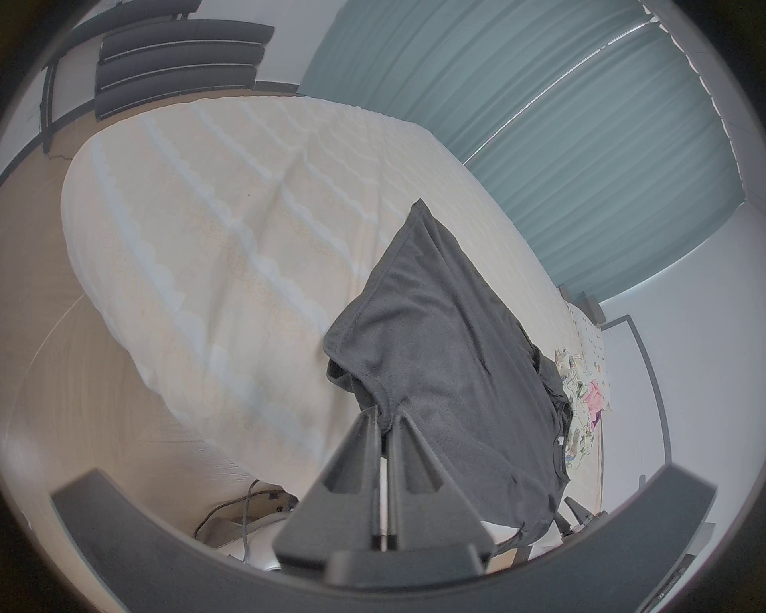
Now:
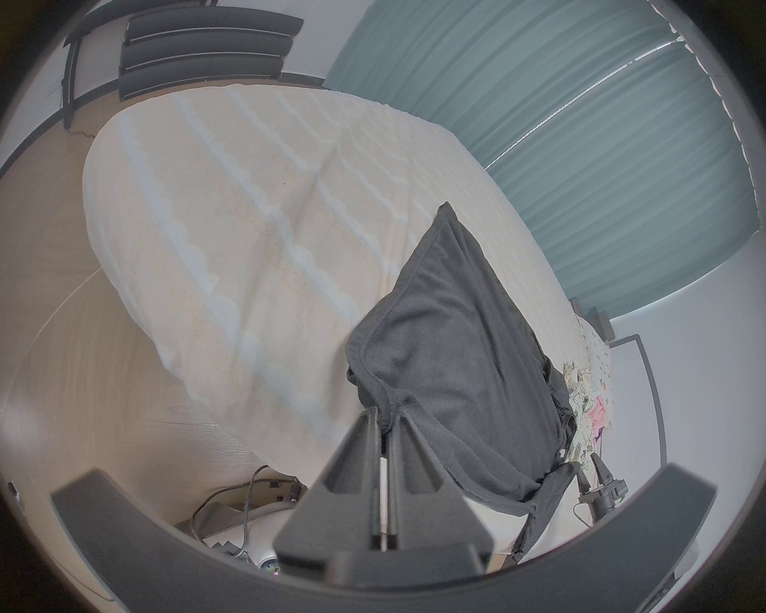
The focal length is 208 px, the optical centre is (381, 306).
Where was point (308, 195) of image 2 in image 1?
[272, 205]
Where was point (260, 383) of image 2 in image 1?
[230, 395]
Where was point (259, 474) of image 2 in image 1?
[255, 487]
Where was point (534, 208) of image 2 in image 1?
[516, 198]
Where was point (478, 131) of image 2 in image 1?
[455, 125]
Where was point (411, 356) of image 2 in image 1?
[384, 358]
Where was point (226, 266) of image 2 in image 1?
[191, 283]
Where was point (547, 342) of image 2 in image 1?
[535, 331]
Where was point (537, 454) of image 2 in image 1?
[533, 445]
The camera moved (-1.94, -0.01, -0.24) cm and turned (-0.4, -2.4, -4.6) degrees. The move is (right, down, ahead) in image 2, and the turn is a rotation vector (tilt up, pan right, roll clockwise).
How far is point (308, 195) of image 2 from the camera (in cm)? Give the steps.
In image 1: (272, 205)
Lens distortion: too large to triangulate
Estimated depth: about 18.3 cm
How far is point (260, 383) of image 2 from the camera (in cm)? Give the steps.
In image 1: (230, 395)
Lens distortion: too large to triangulate
Estimated depth: about 11.4 cm
